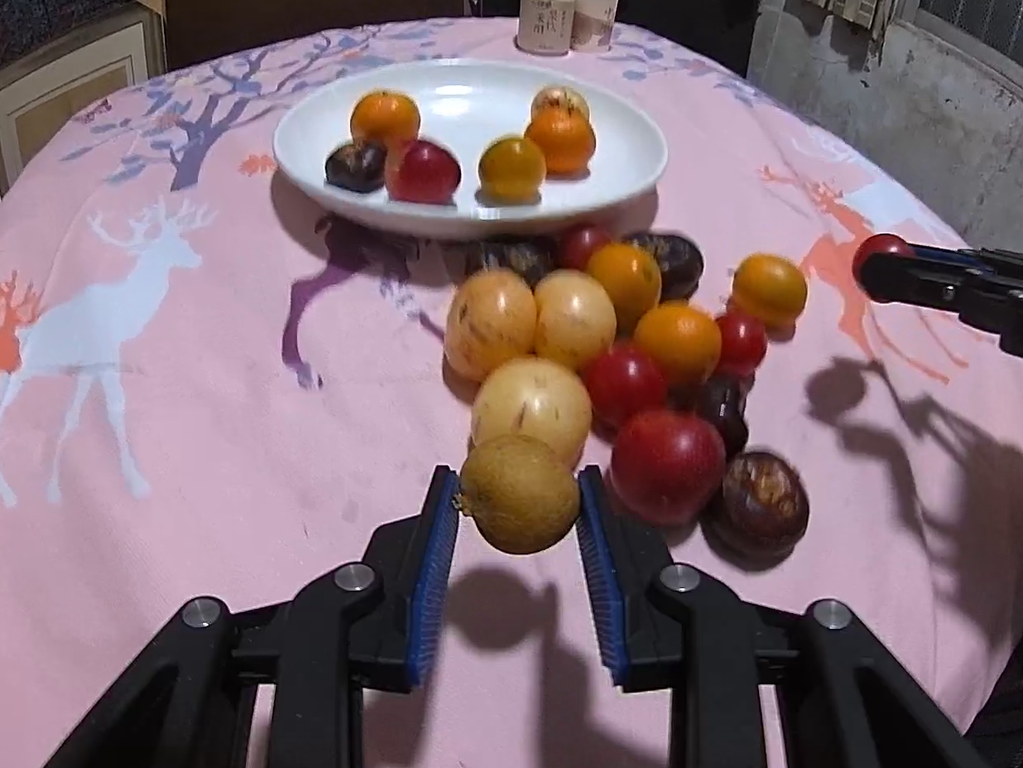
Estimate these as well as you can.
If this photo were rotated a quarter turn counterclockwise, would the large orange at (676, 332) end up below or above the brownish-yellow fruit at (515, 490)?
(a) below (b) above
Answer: b
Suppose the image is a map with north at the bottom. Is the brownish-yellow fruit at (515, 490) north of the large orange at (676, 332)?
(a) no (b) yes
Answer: b
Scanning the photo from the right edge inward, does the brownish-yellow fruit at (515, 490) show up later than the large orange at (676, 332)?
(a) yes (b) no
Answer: a
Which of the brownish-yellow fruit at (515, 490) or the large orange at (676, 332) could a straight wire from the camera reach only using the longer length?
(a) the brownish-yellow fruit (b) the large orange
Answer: b
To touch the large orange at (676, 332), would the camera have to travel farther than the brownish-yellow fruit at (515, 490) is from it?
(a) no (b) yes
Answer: b
